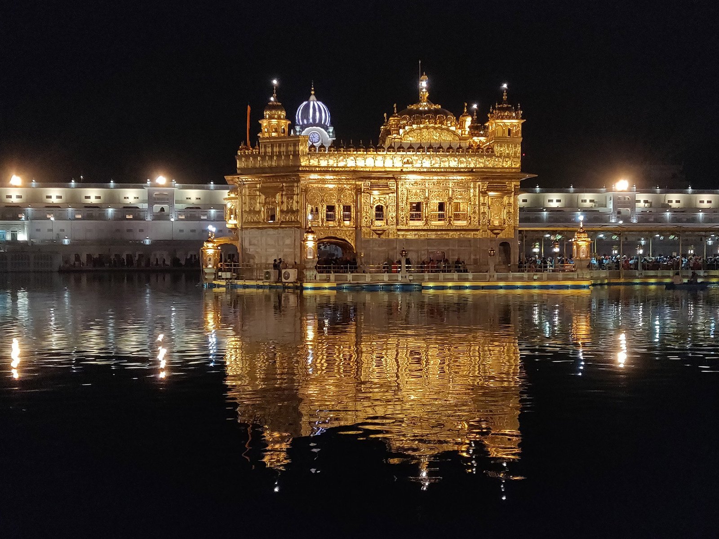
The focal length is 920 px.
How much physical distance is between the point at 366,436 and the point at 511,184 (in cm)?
4089

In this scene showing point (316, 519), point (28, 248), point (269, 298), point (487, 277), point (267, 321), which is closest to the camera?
point (316, 519)

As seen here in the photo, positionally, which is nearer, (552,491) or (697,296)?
(552,491)

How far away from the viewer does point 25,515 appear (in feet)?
30.6

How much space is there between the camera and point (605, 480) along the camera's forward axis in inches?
405

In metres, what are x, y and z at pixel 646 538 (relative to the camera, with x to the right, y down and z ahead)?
(2.75, 2.58, 8.77)

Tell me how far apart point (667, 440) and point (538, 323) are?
15010mm

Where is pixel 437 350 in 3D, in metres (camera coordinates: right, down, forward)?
(1.73, 1.78, 20.17)

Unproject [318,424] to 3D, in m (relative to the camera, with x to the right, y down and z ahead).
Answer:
(-0.57, 2.14, 12.62)

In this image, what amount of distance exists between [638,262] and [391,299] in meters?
22.7

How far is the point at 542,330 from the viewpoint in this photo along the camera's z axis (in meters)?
24.9

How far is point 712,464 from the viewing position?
10922mm

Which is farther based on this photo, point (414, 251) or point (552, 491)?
point (414, 251)

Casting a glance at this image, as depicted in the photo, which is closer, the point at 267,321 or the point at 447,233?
the point at 267,321

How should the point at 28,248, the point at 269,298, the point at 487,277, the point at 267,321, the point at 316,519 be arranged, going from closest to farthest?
the point at 316,519
the point at 267,321
the point at 269,298
the point at 487,277
the point at 28,248

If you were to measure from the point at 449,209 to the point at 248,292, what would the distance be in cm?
1353

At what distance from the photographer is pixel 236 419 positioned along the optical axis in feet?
42.8

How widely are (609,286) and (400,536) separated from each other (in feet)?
144

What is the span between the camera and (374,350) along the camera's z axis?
797 inches

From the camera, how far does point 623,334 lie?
24.0 m

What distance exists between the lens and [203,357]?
19.4 m

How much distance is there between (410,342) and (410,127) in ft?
104

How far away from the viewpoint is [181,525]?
902 cm
